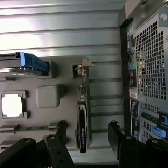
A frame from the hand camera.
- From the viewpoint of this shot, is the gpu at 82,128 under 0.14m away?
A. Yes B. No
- B
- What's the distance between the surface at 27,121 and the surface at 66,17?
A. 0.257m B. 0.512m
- A
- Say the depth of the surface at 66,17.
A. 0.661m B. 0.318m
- B
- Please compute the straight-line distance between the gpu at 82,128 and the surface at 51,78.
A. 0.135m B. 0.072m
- A
